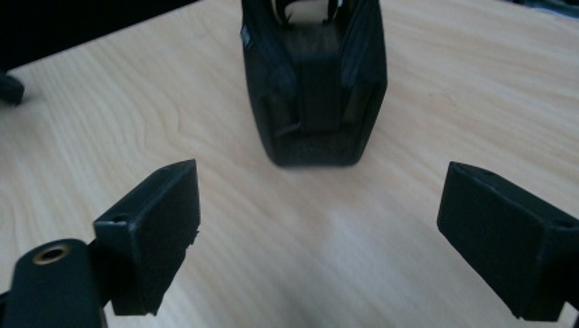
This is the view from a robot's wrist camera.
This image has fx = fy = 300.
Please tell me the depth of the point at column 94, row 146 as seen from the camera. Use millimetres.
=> 211 mm
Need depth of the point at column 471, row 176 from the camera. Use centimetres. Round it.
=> 8 cm
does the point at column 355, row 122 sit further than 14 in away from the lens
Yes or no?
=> no
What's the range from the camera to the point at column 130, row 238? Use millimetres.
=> 61 mm
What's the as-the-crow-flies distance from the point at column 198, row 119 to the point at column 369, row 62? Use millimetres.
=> 133 mm
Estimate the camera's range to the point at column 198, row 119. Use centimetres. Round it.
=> 22 cm
